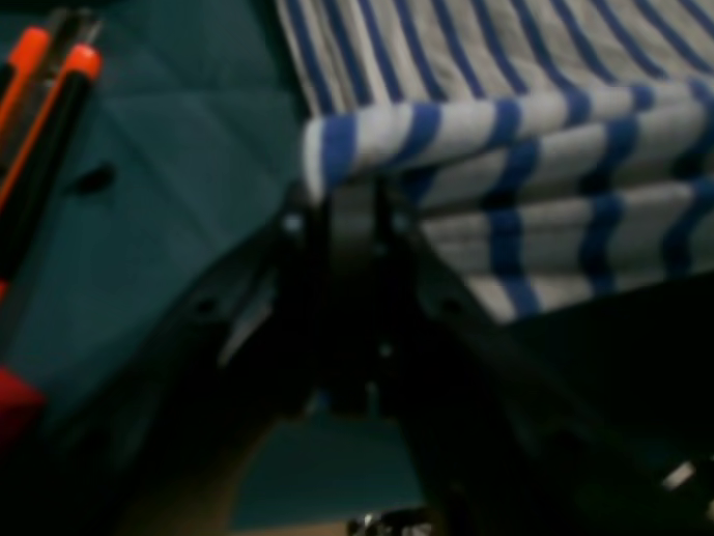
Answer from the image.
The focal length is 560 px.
Q: Please verify whether the lens is less than 60 cm from point [572, 59]. Write 1 for yes and 0 for no.
A: 1
Q: Tell me the distance from the viewpoint to point [250, 21]. Round it. Tell me briefly.
A: Looks like 25 cm.
Q: Tell me how far into the scene point [6, 338] sits, measured from the camera. Round it. Tell me briefly.
A: I'd say 21 cm.
